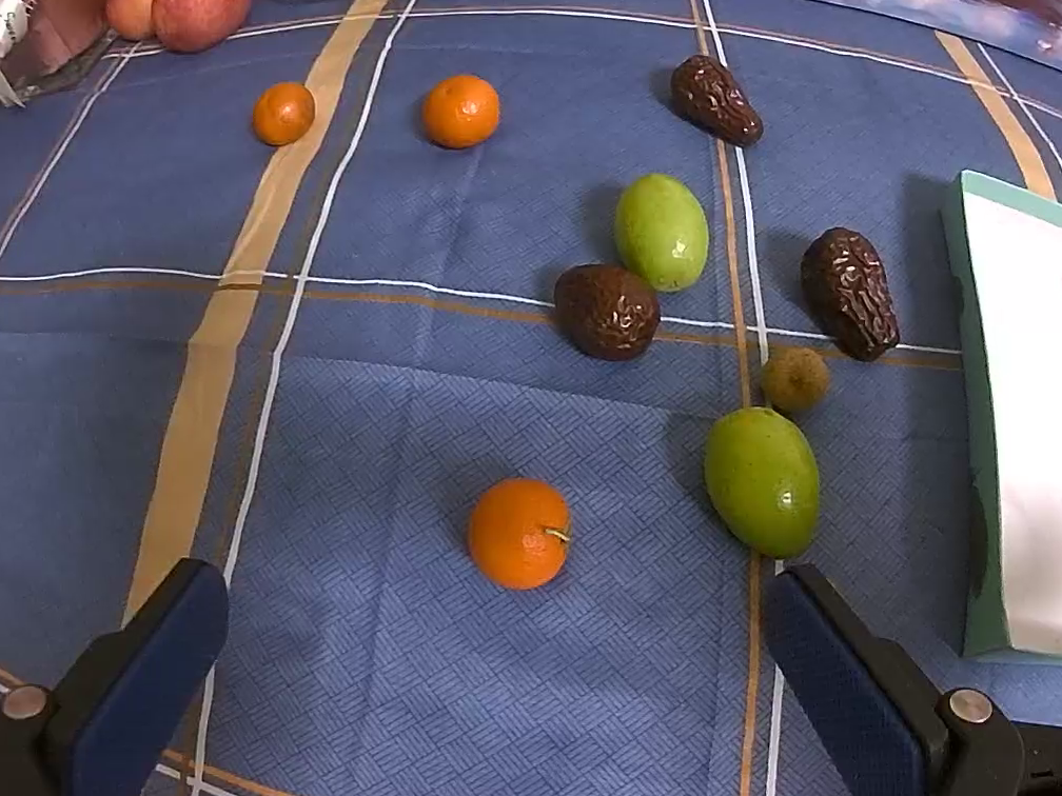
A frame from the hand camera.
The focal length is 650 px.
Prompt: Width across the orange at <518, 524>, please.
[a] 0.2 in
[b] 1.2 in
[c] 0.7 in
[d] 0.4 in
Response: [b] 1.2 in

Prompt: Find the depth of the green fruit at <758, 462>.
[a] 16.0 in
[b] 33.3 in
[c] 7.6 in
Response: [c] 7.6 in

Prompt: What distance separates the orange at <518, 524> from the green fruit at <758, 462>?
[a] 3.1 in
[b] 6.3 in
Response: [a] 3.1 in

